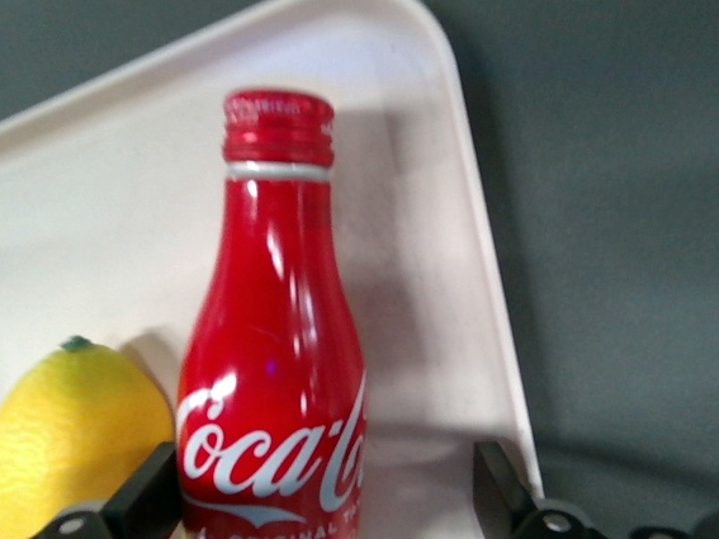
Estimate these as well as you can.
Query: i need the depth for the spot at x=457, y=415
Answer in centimetres. Answer in a sentence.
Result: It's about 15.4 cm away.
Query: I want to know how far the spot at x=615, y=31 is from the camera. Answer in centimetres. Answer in a sentence.
Result: That's 13.3 cm.
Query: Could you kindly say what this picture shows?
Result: A red Coca-Cola bottle and a yellow, lemon-like fruit are on a pale tray on a dark grey surface, with black gripper fingers at the bottom edge.
Query: Which of the spot at x=543, y=173 and the coke bottle at x=277, y=398 is at the front, depth-wise? Answer in a sentence.
Result: The coke bottle at x=277, y=398 is in front.
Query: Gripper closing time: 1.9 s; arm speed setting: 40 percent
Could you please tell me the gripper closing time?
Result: The gripper closing time is 1.9 s.
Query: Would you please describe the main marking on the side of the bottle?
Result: It has a large Coca-Cola logo in flowing white script.
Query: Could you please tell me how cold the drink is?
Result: I'm sorry, but I can't tell the drink's temperature from a photo.
